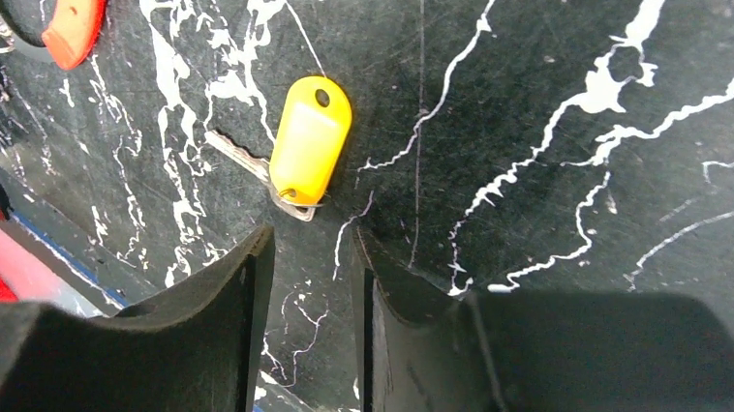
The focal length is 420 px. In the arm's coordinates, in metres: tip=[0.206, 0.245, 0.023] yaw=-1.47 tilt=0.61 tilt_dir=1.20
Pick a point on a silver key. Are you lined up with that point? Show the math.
Silver key: pixel (255, 164)
Going straight down, the gripper lands at: (325, 217)
Error right in the picture ≈ -0.031 m
Error up in the picture ≈ 0.014 m
Picture right, in the arm's axes = (cos(yaw), sin(yaw)) = (cos(-1.47), sin(-1.47)) = (0.101, -0.995)
Picture up, in the arm's axes = (-sin(yaw), cos(yaw)) = (0.995, 0.101)
Move = error right · picture right + error up · picture up = -0.031 · (0.101, -0.995) + 0.014 · (0.995, 0.101) = (0.011, 0.032) m
Goal = tip + move = (0.206, 0.245) + (0.011, 0.032) = (0.217, 0.277) m
Length of the move = √(0.011² + 0.032²) = 0.034 m
Lined up (within 0.02 m)? 0.034 ≥ 0.02, so no
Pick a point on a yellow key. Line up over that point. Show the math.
Yellow key: pixel (315, 122)
Going straight down, the gripper lands at: (325, 217)
Error right in the picture ≈ 0.000 m
Error up in the picture ≈ 0.042 m
Picture right, in the arm's axes = (cos(yaw), sin(yaw)) = (cos(-1.47), sin(-1.47)) = (0.101, -0.995)
Picture up, in the arm's axes = (-sin(yaw), cos(yaw)) = (0.995, 0.101)
Move = error right · picture right + error up · picture up = 0.000 · (0.101, -0.995) + 0.042 · (0.995, 0.101) = (0.042, 0.004) m
Goal = tip + move = (0.206, 0.245) + (0.042, 0.004) = (0.248, 0.249) m
Length of the move = √(0.042² + 0.004²) = 0.042 m
Lined up before moving (within 0.02 m)? 0.042 ≥ 0.02, so no
